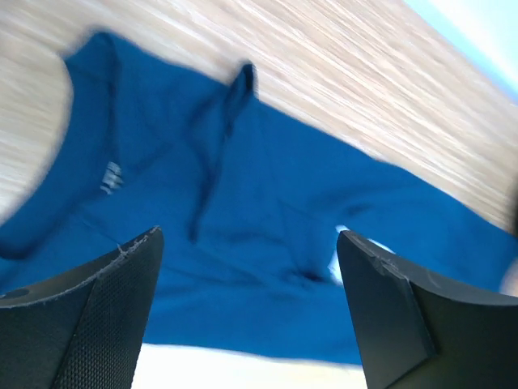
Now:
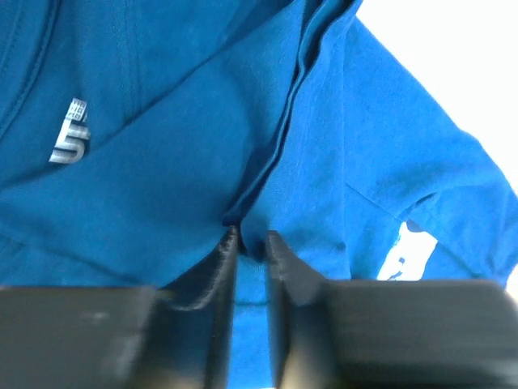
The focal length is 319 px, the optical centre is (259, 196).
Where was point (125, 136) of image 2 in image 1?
[137, 178]
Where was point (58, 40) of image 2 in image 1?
[107, 140]
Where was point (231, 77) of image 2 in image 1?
[189, 145]
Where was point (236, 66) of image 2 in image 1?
[190, 139]
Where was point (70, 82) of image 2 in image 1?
[112, 156]
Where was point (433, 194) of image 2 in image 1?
[364, 208]
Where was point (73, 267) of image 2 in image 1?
[113, 246]
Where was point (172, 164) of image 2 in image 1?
[161, 191]
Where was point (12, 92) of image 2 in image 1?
[89, 163]
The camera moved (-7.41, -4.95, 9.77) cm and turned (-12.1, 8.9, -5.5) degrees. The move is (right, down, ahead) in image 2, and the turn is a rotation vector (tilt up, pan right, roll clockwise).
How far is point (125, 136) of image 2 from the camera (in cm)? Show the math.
In image 1: (137, 178)
Lens distortion: small
Without the rotation = (137, 178) rotated by (12.1, -8.9, 5.5) degrees = (76, 88)
Disparity in x = 76 - 125 = -49 px
Pixels from centre = 76 - 259 = -183 px
Depth = (focal length * move right - pixels from centre * move ahead) / disparity = (319 * (-7.41) - (-183) * 9.77) / (-49) = (-2363.79 - (-1787.91)) / (-49) = -575.88 / (-49) = 11.8 cm
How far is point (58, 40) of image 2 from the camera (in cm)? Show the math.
In image 1: (107, 140)
Lens distortion: small
Without the rotation = (107, 140) rotated by (12.1, -8.9, 5.5) degrees = (37, 37)
Disparity in x = 37 - 58 = -21 px
Pixels from centre = 37 - 259 = -222 px
Depth = (focal length * move right - pixels from centre * move ahead) / disparity = (319 * (-7.41) - (-222) * 9.77) / (-21) = (-2363.79 - (-2168.94)) / (-21) = -194.85 / (-21) = 9.3 cm
